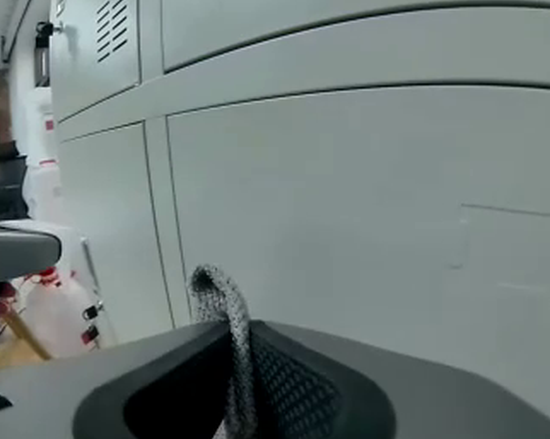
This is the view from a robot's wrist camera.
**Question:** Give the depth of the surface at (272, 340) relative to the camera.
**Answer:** 9.4 cm

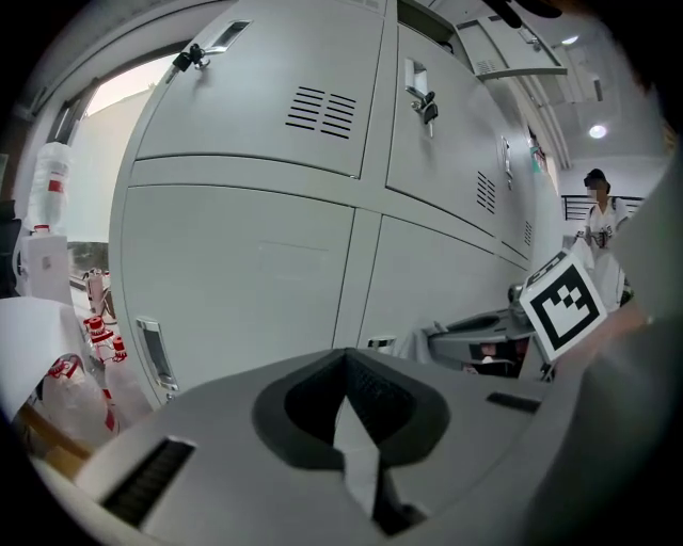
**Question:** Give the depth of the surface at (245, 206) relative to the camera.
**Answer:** 12.7 cm

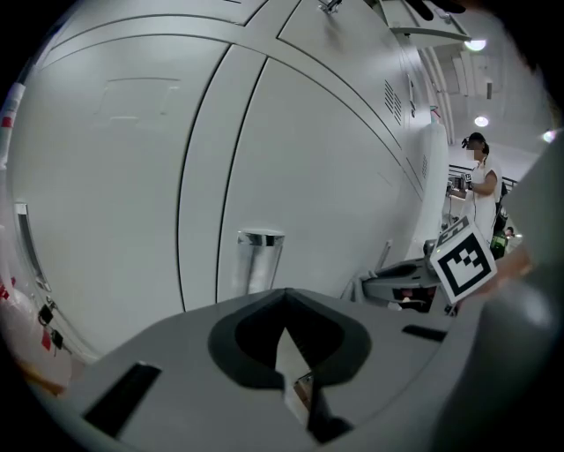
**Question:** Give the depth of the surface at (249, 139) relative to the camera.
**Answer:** 8.1 cm

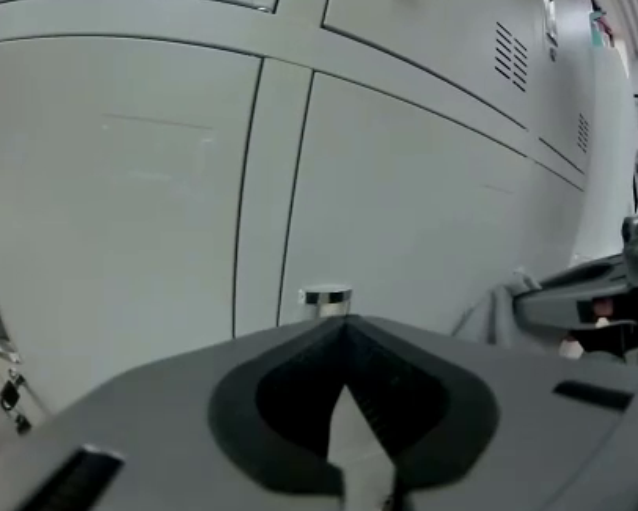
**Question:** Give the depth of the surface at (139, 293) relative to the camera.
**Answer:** 13.7 cm

